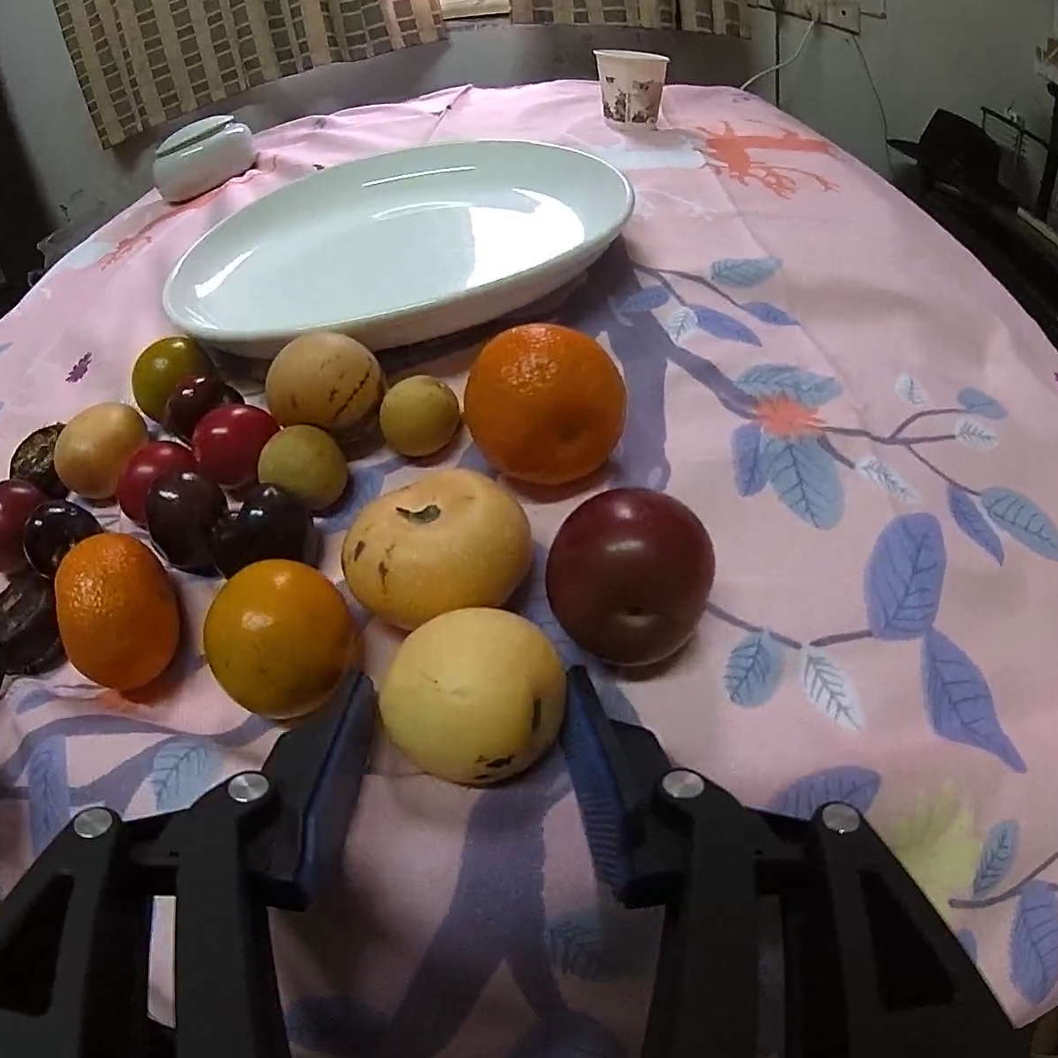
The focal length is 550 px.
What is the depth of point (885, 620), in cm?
11.3
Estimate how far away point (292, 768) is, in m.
0.083
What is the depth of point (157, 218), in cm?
48.7
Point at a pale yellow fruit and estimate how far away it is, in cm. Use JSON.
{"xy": [472, 692], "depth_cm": 9.5}
